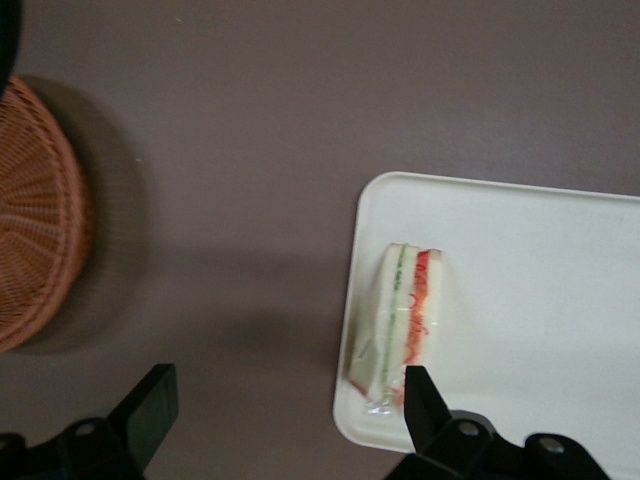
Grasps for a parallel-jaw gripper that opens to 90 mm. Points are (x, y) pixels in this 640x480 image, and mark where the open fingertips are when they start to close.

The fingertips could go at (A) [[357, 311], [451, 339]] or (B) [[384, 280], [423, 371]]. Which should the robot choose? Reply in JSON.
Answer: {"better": "A", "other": "slips"}

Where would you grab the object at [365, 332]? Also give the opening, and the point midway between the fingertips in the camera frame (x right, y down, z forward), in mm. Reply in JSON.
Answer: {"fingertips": [[356, 312], [451, 346]], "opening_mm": 81, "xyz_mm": [66, 68, 317]}

